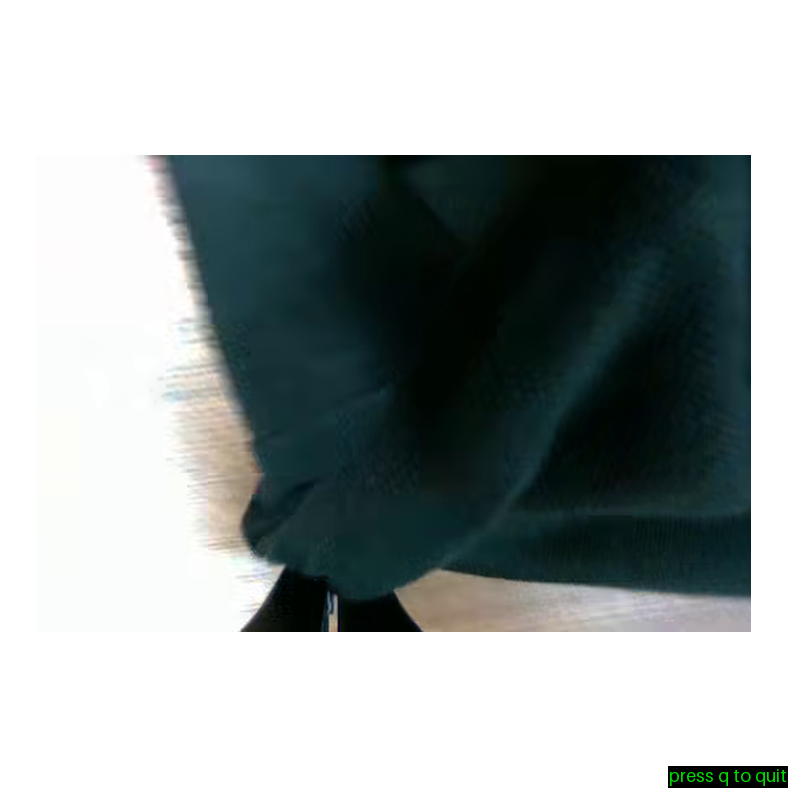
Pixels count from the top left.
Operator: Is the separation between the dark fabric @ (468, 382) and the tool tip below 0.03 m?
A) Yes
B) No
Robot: B
